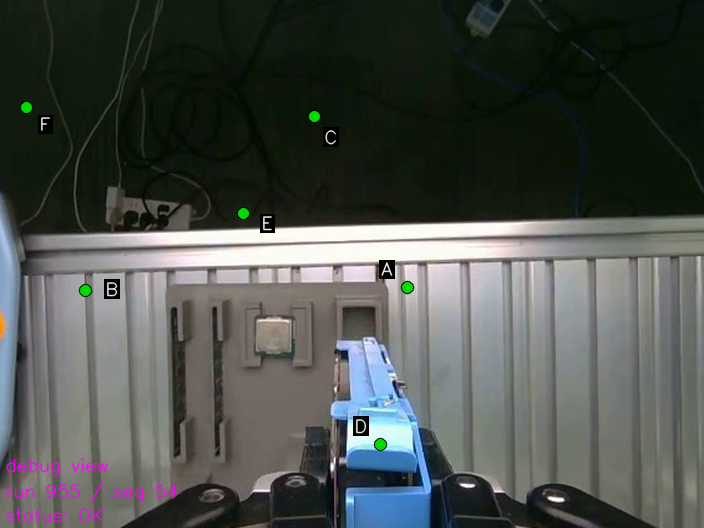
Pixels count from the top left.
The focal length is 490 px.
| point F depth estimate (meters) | 1.3 |
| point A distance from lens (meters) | 0.5 |
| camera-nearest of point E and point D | point D |
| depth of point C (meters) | 1.3 |
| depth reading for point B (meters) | 0.5 |
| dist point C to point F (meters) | 0.8 |
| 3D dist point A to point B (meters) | 0.3 |
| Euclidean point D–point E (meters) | 1.2 |
